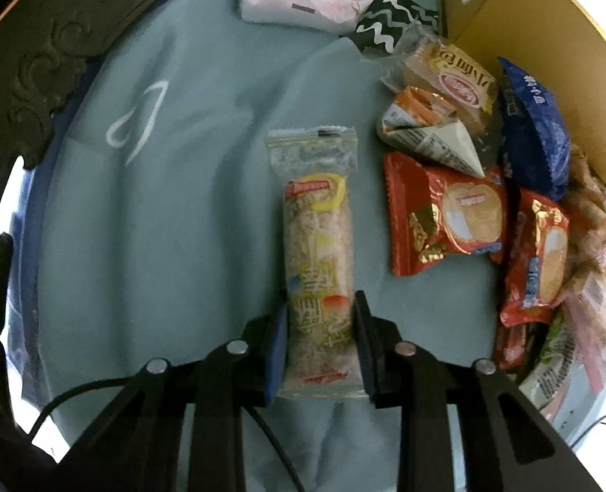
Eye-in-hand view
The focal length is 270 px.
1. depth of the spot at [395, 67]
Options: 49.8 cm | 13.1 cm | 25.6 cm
13.1 cm
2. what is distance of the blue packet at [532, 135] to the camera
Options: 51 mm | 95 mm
95 mm
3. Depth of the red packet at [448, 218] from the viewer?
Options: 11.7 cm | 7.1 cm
11.7 cm
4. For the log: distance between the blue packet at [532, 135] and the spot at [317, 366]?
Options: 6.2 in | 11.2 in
6.2 in
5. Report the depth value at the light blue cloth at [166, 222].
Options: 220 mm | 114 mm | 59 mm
114 mm
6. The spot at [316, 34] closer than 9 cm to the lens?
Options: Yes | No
No
